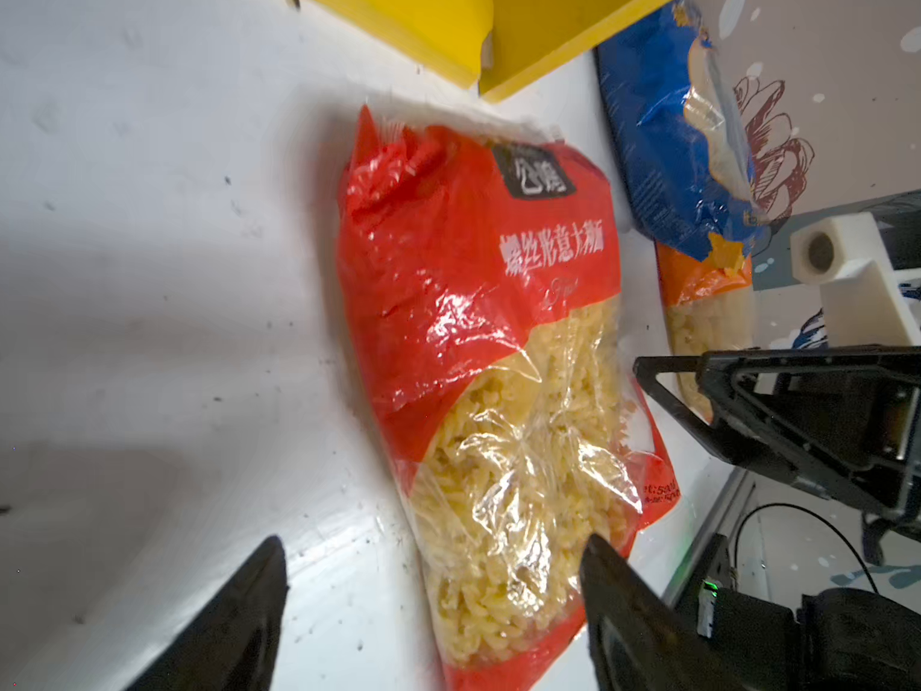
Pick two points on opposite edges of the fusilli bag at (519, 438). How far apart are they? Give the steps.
Real size ≈ 18.5 cm
Edge pixels: (449, 129), (567, 644)
Size in the image = √((567 - 449)² + (644 - 129)²) = 528 px
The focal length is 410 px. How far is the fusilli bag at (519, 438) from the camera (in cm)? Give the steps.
Depth = focal length · real size / size in the image = 410 · 18.5 / 528 = 14.4 cm
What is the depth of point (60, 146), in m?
0.10
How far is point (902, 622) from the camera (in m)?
0.28
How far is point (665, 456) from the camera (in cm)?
22.6
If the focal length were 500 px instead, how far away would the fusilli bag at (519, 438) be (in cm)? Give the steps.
Depth = focal length · real size / size in the image = 500 · 18.5 / 528 = 17.5 cm
